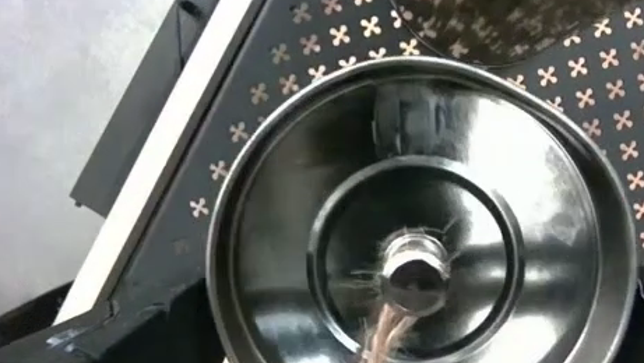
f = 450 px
The camera depth at the surface at [282, 60] is 16.8 centimeters.
The camera sees the surface at [118, 56] at a depth of 118.5 centimeters.
The surface at [55, 231] lies at roughly 124.2 centimeters from the camera.
